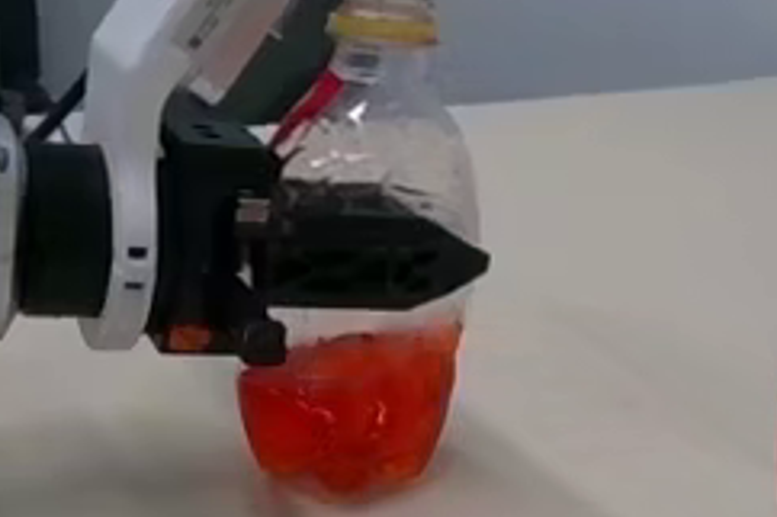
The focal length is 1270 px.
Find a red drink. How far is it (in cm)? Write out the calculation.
Position in the image: (341, 422)
Edge pixels: (249, 430), (447, 404)
Size in pixels = √((447 − 249)² + (430 − 404)²) = 200 px
Real size ≈ 6.3 cm
Distance from the camera = focal length × real size / size in pixels = 1270 × 6.3 / 200 = 40.0 cm
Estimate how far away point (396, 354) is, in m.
0.38
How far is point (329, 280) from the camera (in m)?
0.36
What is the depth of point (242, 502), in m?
0.41
